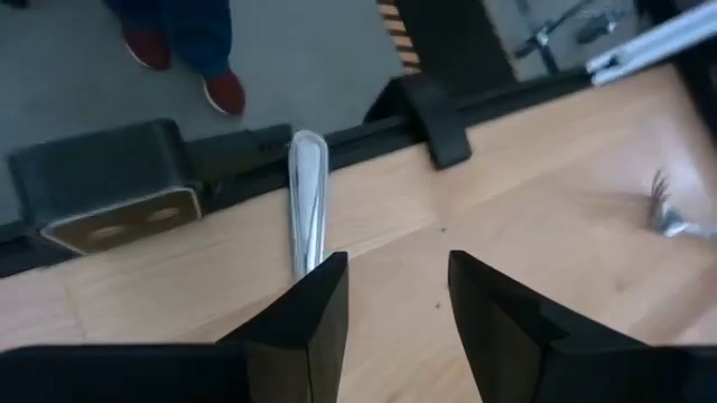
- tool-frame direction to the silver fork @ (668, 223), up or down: Down.
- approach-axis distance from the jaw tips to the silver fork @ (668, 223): 140 millimetres.
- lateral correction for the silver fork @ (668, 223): Right 210 millimetres.
